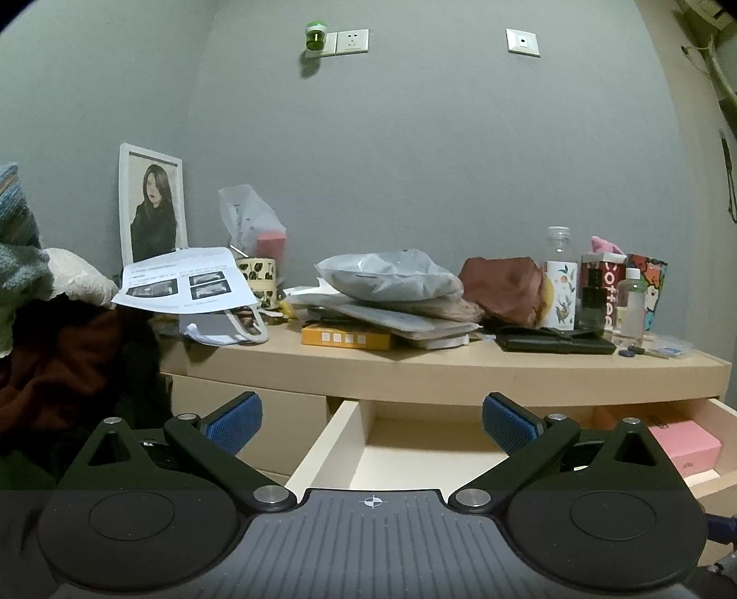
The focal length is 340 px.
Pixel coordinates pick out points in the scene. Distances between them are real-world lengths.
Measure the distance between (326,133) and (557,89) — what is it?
1.941 ft

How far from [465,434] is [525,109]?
0.723 meters

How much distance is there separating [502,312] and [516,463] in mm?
445

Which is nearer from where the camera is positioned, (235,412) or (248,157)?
(235,412)

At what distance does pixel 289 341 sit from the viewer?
17.64 inches

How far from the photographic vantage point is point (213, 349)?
40.5cm

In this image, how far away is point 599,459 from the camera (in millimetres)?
65

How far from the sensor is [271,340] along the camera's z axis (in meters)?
0.446

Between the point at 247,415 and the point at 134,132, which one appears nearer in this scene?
the point at 247,415

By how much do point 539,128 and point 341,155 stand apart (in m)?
0.478

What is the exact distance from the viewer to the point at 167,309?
388mm

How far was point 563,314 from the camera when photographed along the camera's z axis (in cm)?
47.7

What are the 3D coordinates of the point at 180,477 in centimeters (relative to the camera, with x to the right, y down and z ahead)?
(-4.2, 3.5, 6.1)

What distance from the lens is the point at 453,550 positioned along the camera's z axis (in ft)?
0.148

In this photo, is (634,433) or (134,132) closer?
(634,433)

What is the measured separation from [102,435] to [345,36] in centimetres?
98.7

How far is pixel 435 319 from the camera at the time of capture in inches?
15.97

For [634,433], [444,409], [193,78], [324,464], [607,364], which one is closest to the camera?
[634,433]

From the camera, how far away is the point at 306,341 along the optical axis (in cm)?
43.2

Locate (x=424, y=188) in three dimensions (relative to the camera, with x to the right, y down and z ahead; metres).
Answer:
(0.113, -0.287, 0.720)

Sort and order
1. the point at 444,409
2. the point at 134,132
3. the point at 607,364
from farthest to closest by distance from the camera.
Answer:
the point at 134,132 → the point at 444,409 → the point at 607,364

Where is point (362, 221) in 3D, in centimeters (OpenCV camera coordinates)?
(-2.4, -21.8, 75.4)

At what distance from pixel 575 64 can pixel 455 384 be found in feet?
2.891
